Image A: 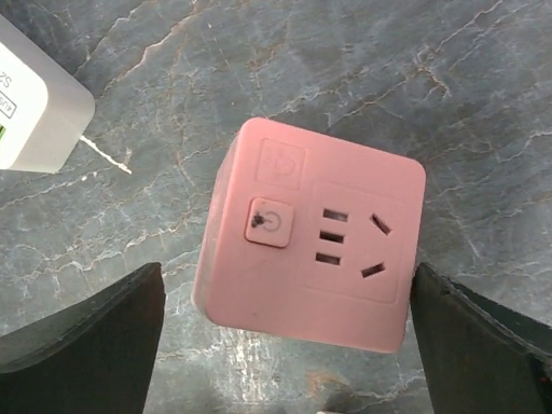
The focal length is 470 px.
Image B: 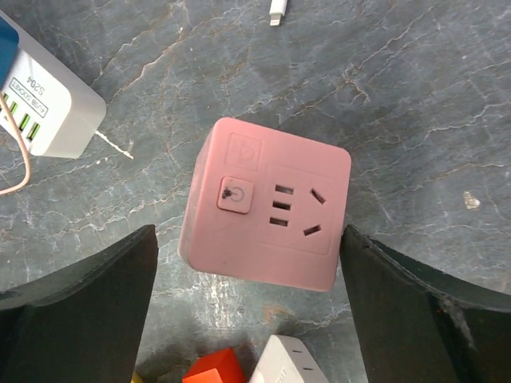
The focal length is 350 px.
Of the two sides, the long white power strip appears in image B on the left.
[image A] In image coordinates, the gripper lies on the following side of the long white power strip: right.
